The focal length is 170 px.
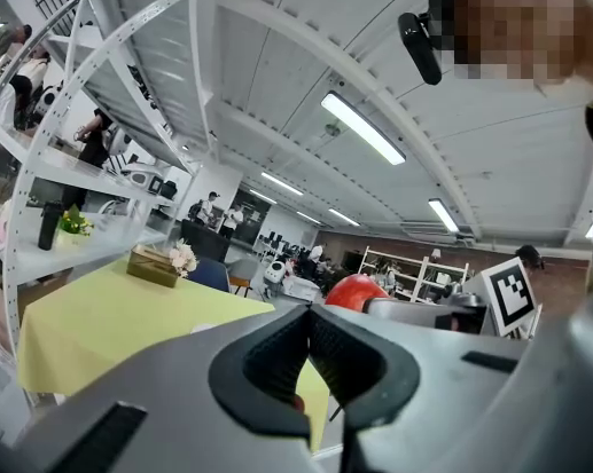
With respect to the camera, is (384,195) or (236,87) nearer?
(236,87)

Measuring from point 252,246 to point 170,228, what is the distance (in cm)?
358.0

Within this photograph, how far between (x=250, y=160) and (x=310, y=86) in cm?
333.9

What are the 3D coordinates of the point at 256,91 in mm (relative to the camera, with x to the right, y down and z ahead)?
(-595, -2073, 1978)

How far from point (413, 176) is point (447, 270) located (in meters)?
2.454

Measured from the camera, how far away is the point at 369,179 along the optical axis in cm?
312.8

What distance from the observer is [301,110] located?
2.103 m

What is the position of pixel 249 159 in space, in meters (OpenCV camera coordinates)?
(-1.359, -2.183, 4.598)

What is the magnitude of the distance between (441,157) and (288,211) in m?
4.318

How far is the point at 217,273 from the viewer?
1.113 metres

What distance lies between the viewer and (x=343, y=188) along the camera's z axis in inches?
157.41

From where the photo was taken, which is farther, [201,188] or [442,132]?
[201,188]

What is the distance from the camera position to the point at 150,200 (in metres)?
1.115

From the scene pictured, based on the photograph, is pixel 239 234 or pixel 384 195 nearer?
pixel 384 195

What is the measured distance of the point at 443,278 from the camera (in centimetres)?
303.5

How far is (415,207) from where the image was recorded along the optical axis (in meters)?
3.324

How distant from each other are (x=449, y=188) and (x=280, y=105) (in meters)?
2.761

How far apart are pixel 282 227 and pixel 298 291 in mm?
2251

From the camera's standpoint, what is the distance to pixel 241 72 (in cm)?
169.9

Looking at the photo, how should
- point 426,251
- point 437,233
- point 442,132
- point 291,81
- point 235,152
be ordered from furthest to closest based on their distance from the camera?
1. point 235,152
2. point 426,251
3. point 437,233
4. point 291,81
5. point 442,132

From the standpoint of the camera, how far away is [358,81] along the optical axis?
117.0cm

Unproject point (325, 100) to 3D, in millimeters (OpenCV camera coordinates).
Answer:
(273, -1324, 1385)

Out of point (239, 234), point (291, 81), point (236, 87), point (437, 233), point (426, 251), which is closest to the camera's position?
point (291, 81)
